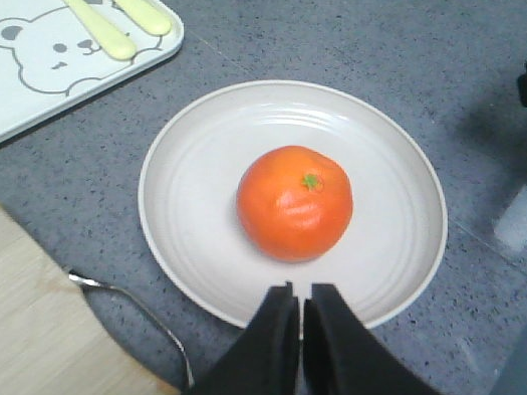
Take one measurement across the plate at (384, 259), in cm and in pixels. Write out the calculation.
True size: about 19.6 cm
Edges: (138, 202), (444, 204)
Size in pixels = sqrt((444 - 138)^2 + (204 - 202)^2) = 306 px
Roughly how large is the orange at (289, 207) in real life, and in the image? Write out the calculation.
True size: about 6.9 cm
Edges: (254, 243), (335, 162)
Size in pixels = sqrt((335 - 254)^2 + (243 - 162)^2) = 115 px
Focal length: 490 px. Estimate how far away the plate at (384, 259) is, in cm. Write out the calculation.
Distance from the camera = focal length * true size / size in pixels = 490 * 19.6 / 306 = 31.4 cm
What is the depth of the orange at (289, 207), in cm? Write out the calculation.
Distance from the camera = focal length * true size / size in pixels = 490 * 6.9 / 115 = 29.4 cm
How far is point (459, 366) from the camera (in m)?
0.297
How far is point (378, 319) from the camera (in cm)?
28.3
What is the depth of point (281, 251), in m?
0.288
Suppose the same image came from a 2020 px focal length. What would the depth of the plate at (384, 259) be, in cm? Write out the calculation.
Distance from the camera = focal length * true size / size in pixels = 2020 * 19.6 / 306 = 129.4 cm
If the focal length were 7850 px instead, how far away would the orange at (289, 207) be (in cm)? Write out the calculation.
Distance from the camera = focal length * true size / size in pixels = 7850 * 6.9 / 115 = 471.0 cm
